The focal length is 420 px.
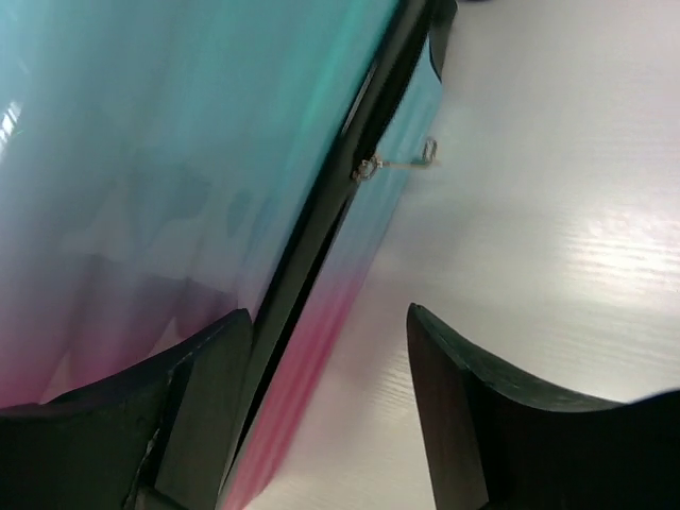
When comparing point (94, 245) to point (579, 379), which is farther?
point (579, 379)

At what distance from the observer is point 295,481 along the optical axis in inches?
12.00

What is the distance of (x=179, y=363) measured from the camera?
0.299 ft

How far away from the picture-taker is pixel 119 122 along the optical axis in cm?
8.7

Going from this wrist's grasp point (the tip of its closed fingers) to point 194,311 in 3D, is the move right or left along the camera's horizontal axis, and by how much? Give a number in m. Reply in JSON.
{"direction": "left", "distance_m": 0.039}

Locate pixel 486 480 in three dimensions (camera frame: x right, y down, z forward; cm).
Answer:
(2.2, 3.5, 6.5)

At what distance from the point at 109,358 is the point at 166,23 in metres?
0.08

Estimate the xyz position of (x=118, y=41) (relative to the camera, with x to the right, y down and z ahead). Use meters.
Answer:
(-0.043, -0.041, 0.081)

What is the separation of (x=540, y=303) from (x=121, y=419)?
227 mm

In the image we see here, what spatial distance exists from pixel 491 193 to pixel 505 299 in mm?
62

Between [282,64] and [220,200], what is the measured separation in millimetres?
41

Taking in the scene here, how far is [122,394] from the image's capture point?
0.07m

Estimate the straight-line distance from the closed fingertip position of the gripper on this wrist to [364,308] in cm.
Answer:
13.9

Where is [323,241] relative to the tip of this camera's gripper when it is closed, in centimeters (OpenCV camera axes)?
(-0.2, -2.4, 1.4)

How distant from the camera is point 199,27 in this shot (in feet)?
0.30

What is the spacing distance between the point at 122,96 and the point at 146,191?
22 millimetres

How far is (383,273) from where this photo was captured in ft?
0.92

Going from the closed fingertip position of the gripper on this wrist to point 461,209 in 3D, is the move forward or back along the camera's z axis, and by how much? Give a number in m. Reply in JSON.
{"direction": "forward", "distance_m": 0.108}

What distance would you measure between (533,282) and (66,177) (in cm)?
22.7

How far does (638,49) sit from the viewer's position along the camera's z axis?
0.22 meters

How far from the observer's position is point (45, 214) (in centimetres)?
8.3

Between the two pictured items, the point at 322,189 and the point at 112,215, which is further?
the point at 322,189

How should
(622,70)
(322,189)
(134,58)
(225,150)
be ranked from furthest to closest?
(622,70), (322,189), (225,150), (134,58)

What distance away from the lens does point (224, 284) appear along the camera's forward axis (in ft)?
0.44

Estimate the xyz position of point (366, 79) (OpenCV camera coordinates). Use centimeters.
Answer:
(0.8, -6.2, 14.9)

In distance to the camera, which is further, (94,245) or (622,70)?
(622,70)

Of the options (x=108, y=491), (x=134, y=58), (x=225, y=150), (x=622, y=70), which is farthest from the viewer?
(x=622, y=70)
